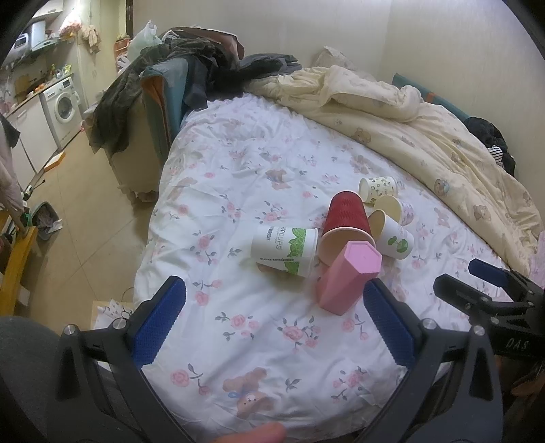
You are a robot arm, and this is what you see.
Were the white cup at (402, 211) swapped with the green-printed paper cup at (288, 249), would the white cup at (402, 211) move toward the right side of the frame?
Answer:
no
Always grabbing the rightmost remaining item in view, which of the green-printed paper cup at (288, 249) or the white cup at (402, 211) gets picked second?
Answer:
the green-printed paper cup
